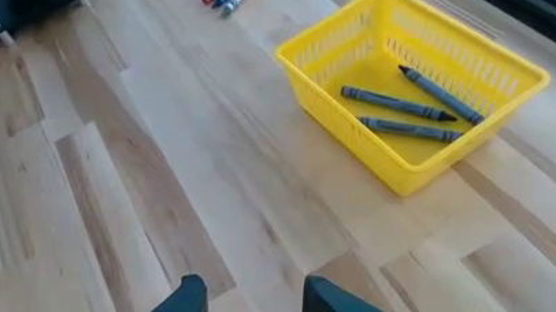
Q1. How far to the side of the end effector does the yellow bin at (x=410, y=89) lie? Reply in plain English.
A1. Seen from the wrist camera, the yellow bin at (x=410, y=89) is offset from the fingertips by 0.145 meters right.

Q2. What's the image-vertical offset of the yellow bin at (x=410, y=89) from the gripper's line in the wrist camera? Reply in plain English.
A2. The up/down move of the end effector in its own frame that lines it up with the yellow bin at (x=410, y=89) is 0.028 meters up.

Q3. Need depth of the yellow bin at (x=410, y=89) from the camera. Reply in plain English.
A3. The depth of the yellow bin at (x=410, y=89) is 0.363 meters.

